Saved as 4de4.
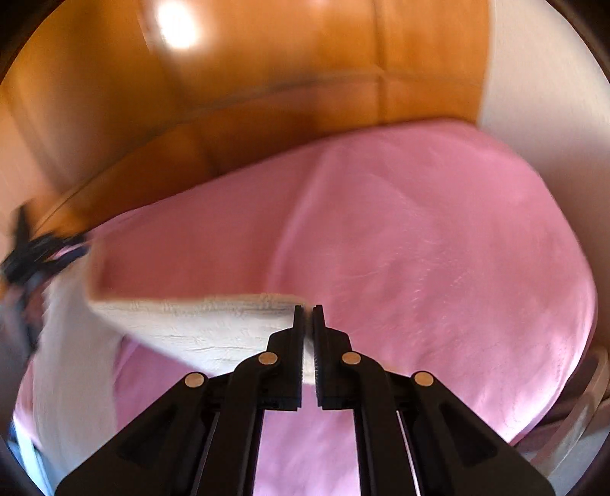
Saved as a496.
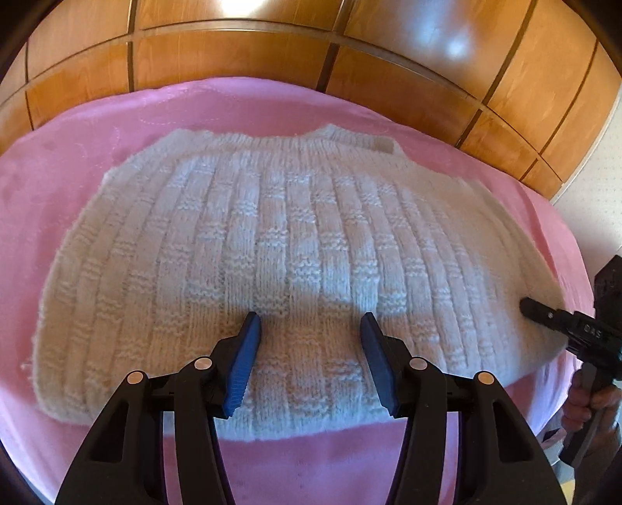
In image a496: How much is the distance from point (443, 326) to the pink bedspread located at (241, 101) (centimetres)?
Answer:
Close to 35.2cm.
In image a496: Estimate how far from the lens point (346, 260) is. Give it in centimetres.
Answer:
12.7cm, roughly.
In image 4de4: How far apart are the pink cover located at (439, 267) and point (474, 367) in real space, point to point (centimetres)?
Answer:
Approximately 12.3cm.
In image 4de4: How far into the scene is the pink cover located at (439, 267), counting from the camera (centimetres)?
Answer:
Somewhere near 24.1cm.
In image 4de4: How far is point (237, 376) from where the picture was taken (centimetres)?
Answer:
6.2cm.
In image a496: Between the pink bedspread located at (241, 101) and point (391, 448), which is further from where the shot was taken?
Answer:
The pink bedspread located at (241, 101).
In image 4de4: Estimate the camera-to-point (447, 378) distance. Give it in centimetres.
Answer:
Estimated at 17.4cm.
